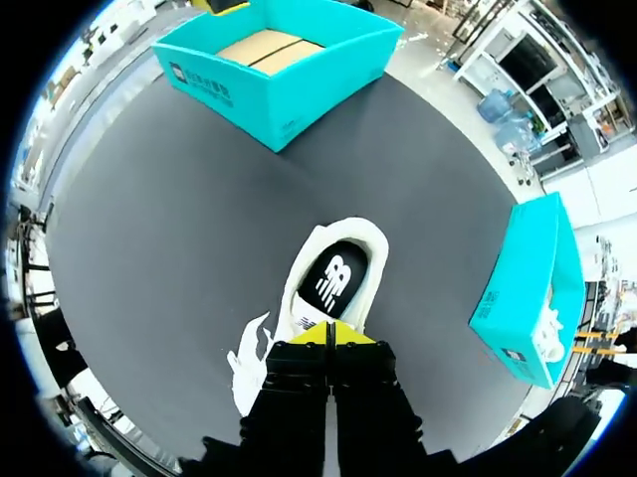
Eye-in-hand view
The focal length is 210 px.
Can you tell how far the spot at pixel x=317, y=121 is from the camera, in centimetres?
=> 28.9 centimetres.
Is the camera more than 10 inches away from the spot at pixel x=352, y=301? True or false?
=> false
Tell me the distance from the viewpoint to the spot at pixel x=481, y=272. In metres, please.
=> Maybe 0.307 metres.
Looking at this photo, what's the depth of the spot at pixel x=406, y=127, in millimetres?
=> It's 316 millimetres away.
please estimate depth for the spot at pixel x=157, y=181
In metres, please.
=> It's roughly 0.239 metres from the lens.
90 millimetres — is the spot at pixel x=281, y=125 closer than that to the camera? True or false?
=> false
